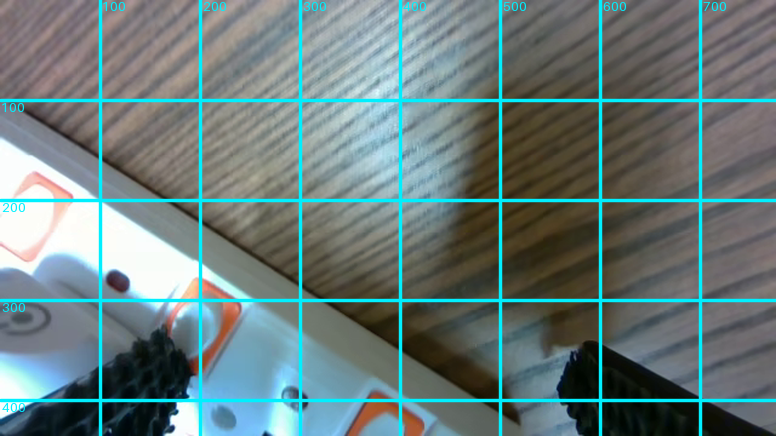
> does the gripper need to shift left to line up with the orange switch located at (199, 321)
yes
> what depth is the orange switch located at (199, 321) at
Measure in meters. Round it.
About 0.10 metres from the camera.
